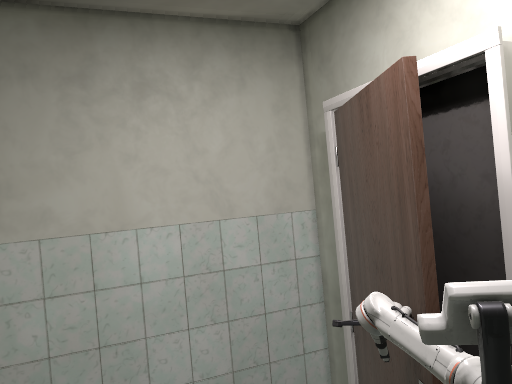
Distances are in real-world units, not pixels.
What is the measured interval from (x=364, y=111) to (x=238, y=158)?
2.725 ft

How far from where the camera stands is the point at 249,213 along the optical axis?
7.386ft

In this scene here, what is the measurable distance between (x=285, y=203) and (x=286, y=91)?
1.954 ft

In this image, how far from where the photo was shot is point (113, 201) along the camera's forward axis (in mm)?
1996

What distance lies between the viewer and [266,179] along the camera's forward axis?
7.535 ft

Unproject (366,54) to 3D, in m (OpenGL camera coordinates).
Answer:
(0.475, 0.592, -1.914)

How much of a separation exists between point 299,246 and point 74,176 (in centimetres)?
115.8

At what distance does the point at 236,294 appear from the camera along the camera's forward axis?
2.20 meters

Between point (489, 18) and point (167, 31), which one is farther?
point (167, 31)

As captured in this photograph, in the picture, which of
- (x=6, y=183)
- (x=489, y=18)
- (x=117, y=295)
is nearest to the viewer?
(x=489, y=18)

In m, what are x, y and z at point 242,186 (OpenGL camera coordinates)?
(-0.068, 0.028, -2.243)

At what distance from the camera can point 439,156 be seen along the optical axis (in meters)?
1.58

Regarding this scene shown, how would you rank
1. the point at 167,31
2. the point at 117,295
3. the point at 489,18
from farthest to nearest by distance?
the point at 167,31, the point at 117,295, the point at 489,18

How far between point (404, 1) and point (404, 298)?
1103 mm

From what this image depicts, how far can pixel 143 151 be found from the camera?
2.06m

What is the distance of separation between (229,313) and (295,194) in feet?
2.29

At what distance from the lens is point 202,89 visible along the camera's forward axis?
2182 mm

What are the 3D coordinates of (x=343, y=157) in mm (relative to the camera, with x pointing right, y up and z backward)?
(373, 147, -1895)

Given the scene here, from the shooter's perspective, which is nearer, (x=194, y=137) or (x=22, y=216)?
(x=22, y=216)

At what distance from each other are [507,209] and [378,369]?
2.607ft

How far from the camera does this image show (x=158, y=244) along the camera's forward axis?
2.06 meters

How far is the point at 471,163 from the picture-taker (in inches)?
57.50
